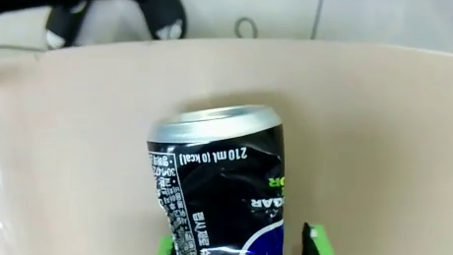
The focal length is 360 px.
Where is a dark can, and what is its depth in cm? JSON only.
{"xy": [217, 159], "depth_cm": 10.8}
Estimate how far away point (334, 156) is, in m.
0.152
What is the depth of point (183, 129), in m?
0.110
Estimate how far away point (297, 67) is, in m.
0.140
